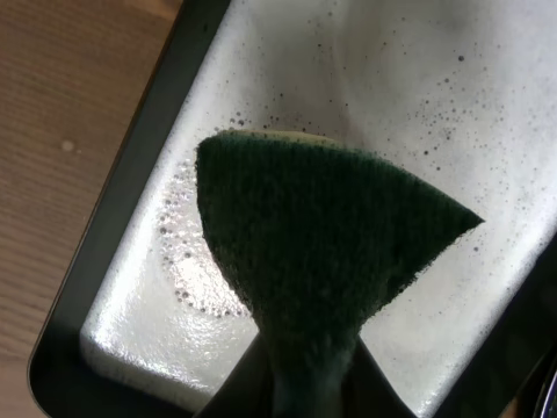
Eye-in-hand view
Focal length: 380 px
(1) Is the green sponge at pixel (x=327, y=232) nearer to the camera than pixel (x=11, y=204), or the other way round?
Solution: The green sponge at pixel (x=327, y=232)
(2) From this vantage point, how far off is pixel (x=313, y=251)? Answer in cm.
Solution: 6.8 centimeters
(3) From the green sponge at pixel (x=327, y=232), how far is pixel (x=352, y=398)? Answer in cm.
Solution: 2.9 centimeters
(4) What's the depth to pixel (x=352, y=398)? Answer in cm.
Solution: 6.4 centimeters
